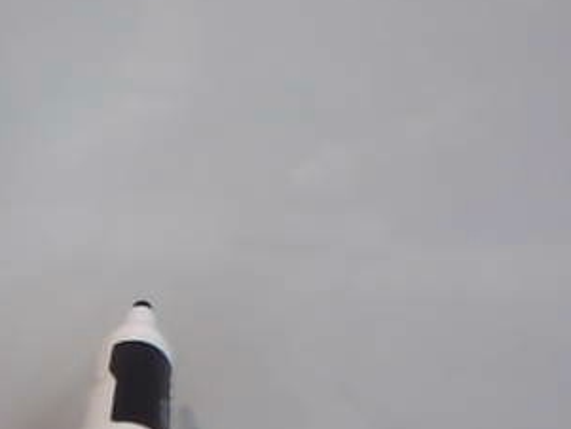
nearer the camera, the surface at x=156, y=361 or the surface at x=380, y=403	The surface at x=156, y=361
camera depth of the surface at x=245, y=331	24.2 cm
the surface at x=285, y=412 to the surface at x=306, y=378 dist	1.1 cm
